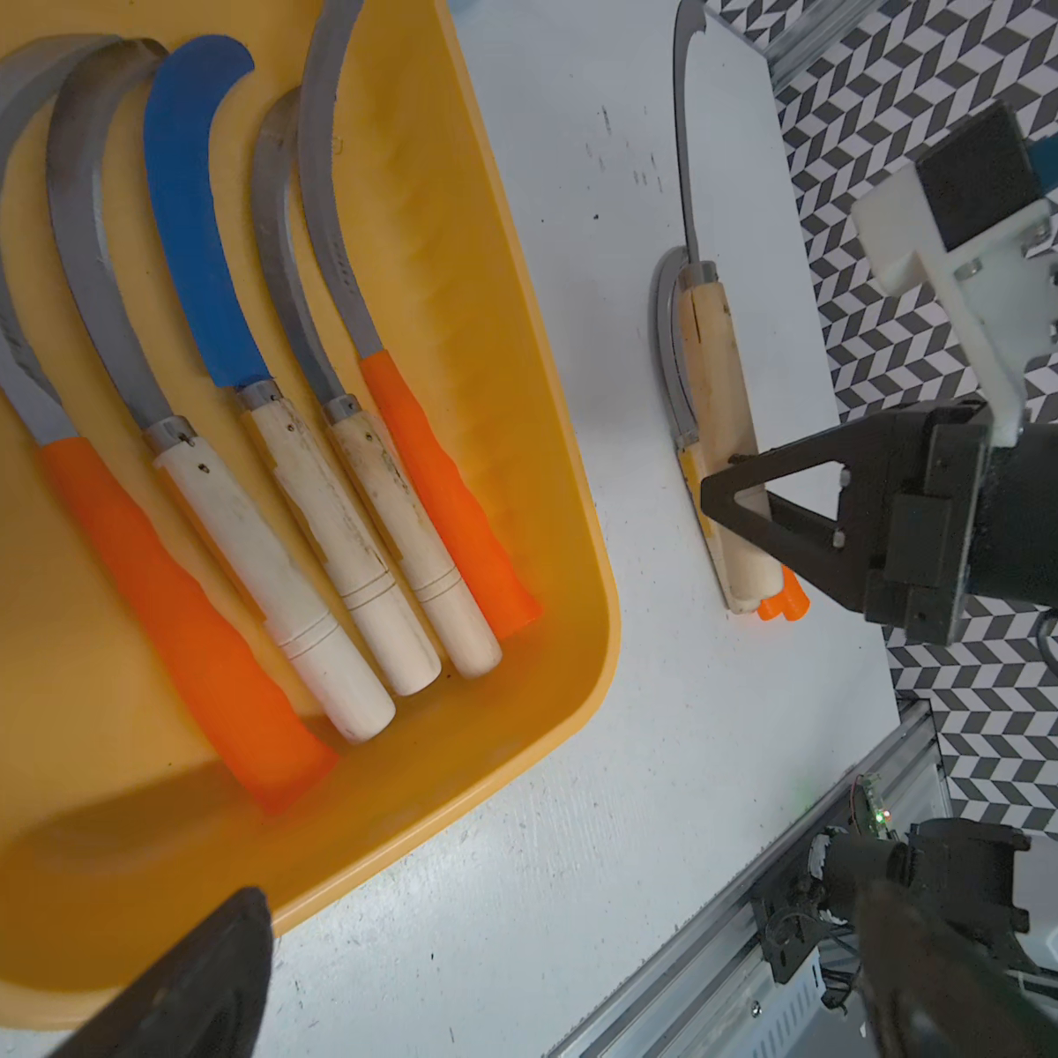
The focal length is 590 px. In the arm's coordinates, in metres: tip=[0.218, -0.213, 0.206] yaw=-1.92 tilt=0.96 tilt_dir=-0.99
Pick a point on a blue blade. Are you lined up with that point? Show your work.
Blue blade: pixel (189, 210)
Going straight down, the gripper lands at: (220, 787)
Gap right in the image ≈ -0.040 m
Gap up in the image ≈ 0.209 m
Image right, in the arm's axes = (cos(yaw), sin(yaw)) = (cos(-1.92), sin(-1.92)) = (-0.342, -0.940)
Image up, in the arm's axes = (-sin(yaw), cos(yaw)) = (0.940, -0.342)
Move = gap right × image right + gap up × image up = -0.040 × (-0.342, -0.940) + 0.209 × (0.940, -0.342) = (0.210, -0.034) m
New position = tip + move = (0.218, -0.213) + (0.210, -0.034) = (0.428, -0.247) m
Length of the move = √(0.210² + (-0.034)²) = 0.213 m
Lined up (within 0.02 m)? 0.213 ≥ 0.02, so no
